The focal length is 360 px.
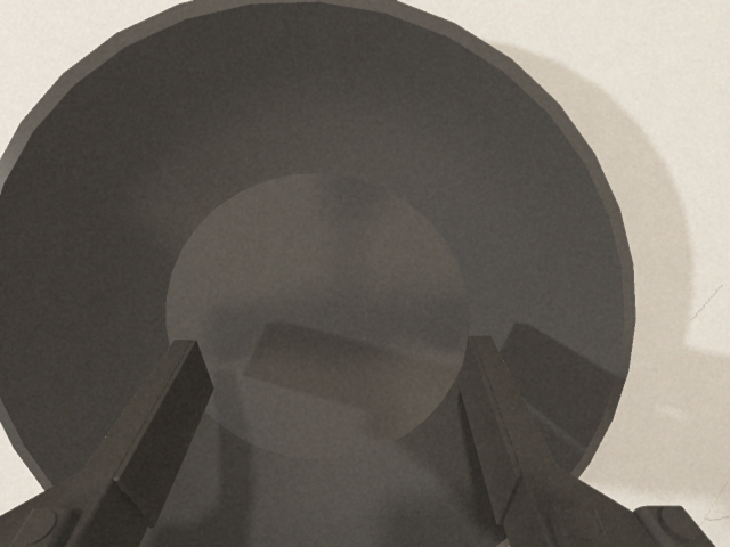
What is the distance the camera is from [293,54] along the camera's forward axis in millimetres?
83

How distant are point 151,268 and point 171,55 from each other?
0.186ft

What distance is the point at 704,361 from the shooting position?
0.124 metres

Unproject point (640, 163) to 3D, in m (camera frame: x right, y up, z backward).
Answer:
(0.082, 0.033, -0.109)

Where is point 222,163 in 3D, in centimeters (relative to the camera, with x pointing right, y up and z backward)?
(-3.8, 3.0, -9.8)

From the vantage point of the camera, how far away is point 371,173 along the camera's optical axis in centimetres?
10.2

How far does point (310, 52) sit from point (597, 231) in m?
0.080

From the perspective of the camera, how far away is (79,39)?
9.8 cm

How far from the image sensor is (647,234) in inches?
4.48

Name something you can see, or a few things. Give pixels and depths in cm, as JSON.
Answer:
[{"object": "plate", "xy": [308, 267], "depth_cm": 10.9}]

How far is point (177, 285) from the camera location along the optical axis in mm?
109

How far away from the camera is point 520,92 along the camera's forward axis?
8.1cm

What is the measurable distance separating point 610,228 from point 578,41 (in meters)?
0.055

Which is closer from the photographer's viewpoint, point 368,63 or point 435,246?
point 368,63

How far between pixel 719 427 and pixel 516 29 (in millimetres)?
152

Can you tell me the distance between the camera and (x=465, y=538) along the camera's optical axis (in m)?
0.111

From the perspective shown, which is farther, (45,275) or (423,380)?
(423,380)
